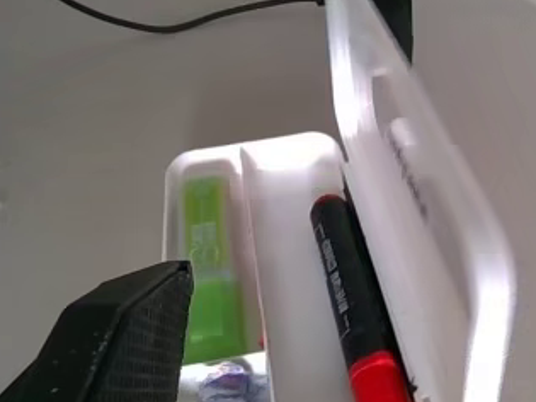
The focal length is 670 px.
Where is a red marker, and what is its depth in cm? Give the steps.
Position in the image: (354, 312)
Opposite edges: (339, 333), (386, 320)
Size in pixels = sqrt((386 - 339)**2 + (333 - 320)**2) = 49 px
Physical size ~ 1.8 cm
Distance from the camera = focal length * physical size / size in pixels = 670 * 1.8 / 49 = 24.6 cm
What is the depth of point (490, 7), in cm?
50.9
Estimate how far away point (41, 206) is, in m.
0.361
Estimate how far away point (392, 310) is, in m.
0.244
